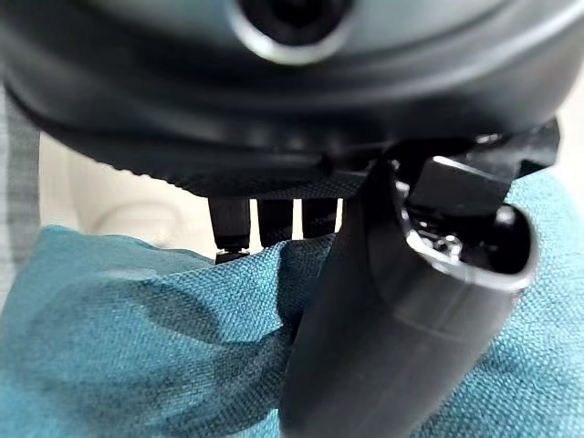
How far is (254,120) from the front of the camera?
0.05 m

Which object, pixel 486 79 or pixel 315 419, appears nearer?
pixel 486 79

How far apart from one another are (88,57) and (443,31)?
57 mm

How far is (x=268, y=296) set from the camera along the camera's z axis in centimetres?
8.8

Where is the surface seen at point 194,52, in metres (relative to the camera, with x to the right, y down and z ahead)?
(-0.018, -0.029, 0.045)

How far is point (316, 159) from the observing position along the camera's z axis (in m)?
0.06

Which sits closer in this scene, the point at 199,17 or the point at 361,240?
the point at 199,17

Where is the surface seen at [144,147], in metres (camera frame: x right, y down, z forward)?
(-0.035, -0.018, 0.060)

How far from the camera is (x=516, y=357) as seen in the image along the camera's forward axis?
0.254ft

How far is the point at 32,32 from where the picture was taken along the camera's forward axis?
42 mm

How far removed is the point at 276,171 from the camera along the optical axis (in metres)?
0.07

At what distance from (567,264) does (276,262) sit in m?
0.10

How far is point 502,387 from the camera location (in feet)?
0.25

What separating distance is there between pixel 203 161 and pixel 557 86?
0.244 feet

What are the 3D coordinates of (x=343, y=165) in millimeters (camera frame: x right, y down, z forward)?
(9, -15, 65)

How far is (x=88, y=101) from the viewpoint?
52mm

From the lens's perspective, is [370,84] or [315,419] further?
[315,419]

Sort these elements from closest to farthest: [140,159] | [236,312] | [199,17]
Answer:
1. [199,17]
2. [140,159]
3. [236,312]

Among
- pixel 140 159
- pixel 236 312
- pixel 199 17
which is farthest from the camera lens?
pixel 236 312

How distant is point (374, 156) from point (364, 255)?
0.073ft

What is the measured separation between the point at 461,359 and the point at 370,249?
0.106ft

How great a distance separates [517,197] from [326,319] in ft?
0.29

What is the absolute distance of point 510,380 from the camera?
7.7cm
